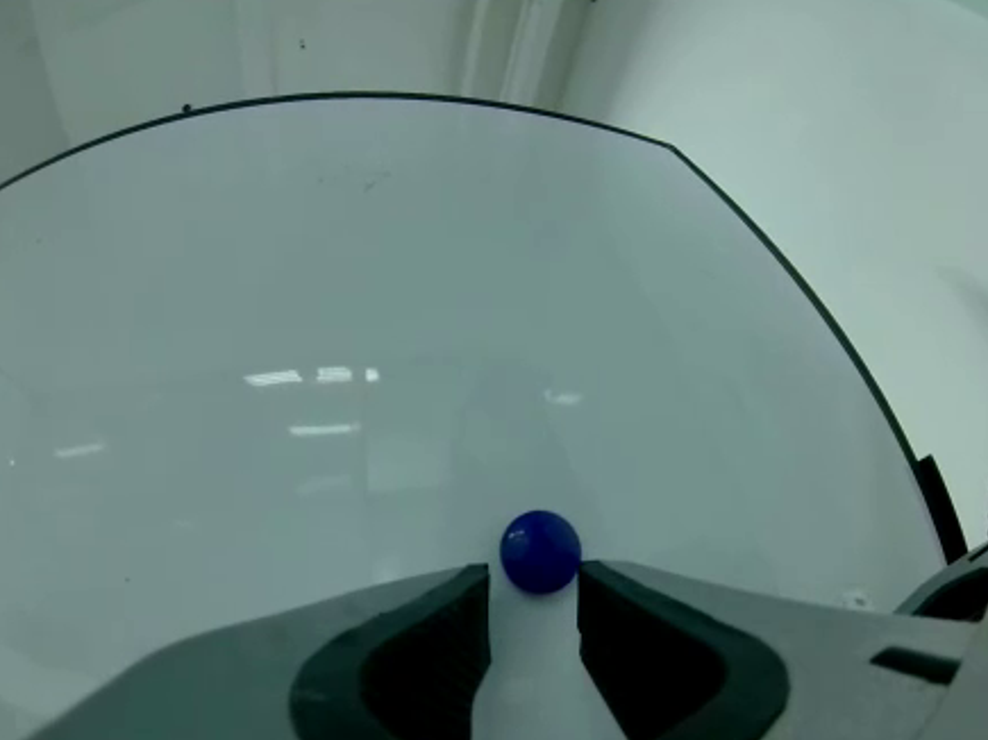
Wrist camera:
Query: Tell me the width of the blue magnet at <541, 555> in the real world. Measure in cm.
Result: Maybe 2.8 centimetres.
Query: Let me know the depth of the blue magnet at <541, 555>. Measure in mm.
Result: Roughly 112 millimetres.
